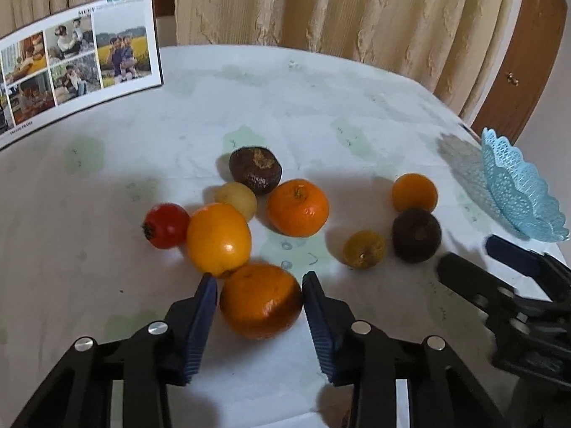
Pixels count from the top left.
Sweeping sideways from the photo's centre, which direction gets you to the edge without ever passing the red tomato-like fruit at 166,226, right or left? Format: JSON
Answer: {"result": "right"}
If you cut the photo vertically between the tangerine at 298,208 and the red tomato-like fruit at 166,226, would the red tomato-like fruit at 166,226 be on the right-hand piece? Format: JSON
Answer: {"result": "no"}
